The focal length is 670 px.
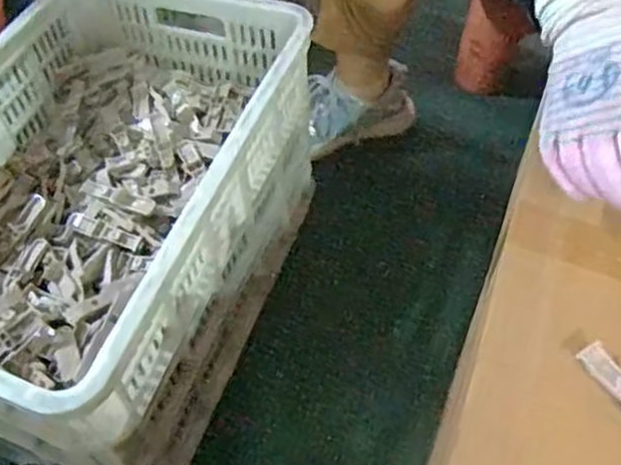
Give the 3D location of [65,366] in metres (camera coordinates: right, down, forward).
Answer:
(-0.236, 0.128, 0.641)

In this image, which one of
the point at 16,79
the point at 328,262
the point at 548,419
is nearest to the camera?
the point at 548,419

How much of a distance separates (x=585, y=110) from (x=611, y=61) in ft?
0.119

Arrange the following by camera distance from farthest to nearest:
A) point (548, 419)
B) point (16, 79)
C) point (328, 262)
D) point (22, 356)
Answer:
point (328, 262) → point (16, 79) → point (22, 356) → point (548, 419)

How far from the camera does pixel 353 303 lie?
908mm

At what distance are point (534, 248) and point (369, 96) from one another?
0.525m

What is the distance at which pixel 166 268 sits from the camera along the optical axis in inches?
22.50

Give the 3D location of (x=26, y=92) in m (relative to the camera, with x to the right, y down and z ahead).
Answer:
(-0.374, -0.184, 0.844)

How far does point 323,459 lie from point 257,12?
540 mm

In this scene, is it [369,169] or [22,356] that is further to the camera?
[369,169]

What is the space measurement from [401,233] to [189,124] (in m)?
0.331

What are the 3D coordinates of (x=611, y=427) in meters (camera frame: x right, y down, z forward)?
(0.182, 0.118, 0.443)

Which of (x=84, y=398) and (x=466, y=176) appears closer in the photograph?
(x=84, y=398)

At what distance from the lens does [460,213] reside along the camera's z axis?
0.943m

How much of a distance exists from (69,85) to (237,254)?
0.350 meters

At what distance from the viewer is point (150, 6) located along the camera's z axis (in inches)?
34.38

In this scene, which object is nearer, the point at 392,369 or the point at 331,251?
the point at 392,369

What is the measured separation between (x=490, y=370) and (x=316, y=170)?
22.95 inches

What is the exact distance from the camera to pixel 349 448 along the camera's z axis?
80.6 centimetres

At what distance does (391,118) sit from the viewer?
1.039 metres

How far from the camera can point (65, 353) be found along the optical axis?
0.640 m

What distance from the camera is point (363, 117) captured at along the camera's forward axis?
101.3cm

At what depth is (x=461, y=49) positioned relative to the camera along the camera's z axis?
1.133 m
